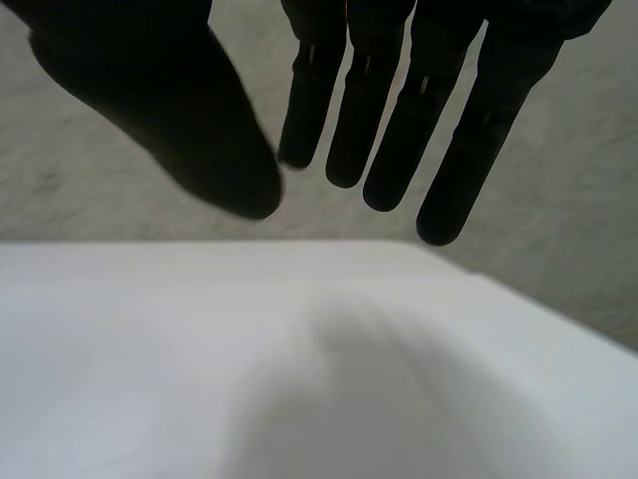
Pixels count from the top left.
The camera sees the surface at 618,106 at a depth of 54.1 centimetres.
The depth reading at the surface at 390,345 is 21.5 centimetres.
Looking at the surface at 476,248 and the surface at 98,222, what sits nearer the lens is the surface at 98,222.
